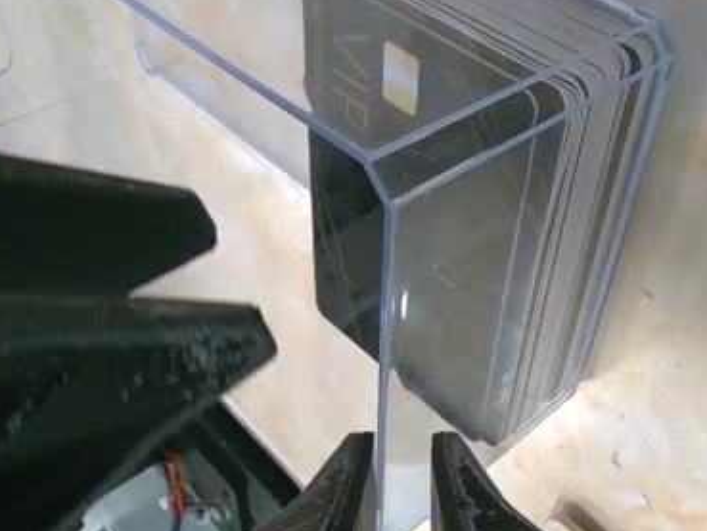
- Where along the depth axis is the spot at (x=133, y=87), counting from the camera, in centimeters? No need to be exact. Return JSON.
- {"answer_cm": 32}
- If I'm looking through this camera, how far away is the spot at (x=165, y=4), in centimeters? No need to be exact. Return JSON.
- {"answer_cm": 27}
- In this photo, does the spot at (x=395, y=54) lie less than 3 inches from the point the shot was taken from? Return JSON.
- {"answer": false}
